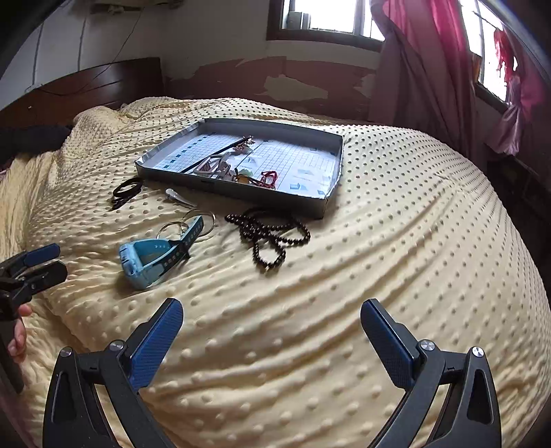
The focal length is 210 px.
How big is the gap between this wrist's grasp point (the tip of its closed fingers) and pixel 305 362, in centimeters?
6.4

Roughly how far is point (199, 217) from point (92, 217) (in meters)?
0.18

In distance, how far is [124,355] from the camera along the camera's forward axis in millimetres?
57

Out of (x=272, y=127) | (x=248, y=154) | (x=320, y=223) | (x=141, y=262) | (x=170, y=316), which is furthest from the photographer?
(x=272, y=127)

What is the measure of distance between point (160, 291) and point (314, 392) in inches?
6.25

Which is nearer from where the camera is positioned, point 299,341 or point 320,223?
point 299,341

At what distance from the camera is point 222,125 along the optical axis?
457 millimetres

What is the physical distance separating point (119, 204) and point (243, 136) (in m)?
0.31

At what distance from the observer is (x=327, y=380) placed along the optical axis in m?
0.13

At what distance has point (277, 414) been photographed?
11.5 centimetres

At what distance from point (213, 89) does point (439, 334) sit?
1567 mm

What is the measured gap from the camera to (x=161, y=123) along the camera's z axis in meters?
0.53

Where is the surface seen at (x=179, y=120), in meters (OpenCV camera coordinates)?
(-0.283, -0.366, 0.527)

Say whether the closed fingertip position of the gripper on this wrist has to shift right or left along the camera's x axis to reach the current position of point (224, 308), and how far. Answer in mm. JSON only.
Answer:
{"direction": "left", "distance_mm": 39}

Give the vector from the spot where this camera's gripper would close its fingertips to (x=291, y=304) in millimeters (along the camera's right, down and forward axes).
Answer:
(15, 16, 39)

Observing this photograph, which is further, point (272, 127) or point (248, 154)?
point (272, 127)

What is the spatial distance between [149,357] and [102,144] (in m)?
0.63

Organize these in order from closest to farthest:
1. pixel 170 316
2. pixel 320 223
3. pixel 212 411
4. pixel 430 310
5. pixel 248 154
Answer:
pixel 170 316, pixel 212 411, pixel 430 310, pixel 320 223, pixel 248 154

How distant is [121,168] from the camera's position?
343 millimetres

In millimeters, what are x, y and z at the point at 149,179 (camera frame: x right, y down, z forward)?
(-210, -105, 312)

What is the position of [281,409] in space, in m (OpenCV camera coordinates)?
(0.007, 0.122, 0.117)

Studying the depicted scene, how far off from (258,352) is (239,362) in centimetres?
1.7

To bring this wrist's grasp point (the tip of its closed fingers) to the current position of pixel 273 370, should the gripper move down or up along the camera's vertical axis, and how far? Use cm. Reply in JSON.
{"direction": "down", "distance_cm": 6.2}

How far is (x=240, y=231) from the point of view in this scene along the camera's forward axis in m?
0.24

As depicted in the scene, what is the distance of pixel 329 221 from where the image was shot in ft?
0.84

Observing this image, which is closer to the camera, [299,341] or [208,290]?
[299,341]

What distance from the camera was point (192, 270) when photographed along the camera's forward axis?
7.88 inches
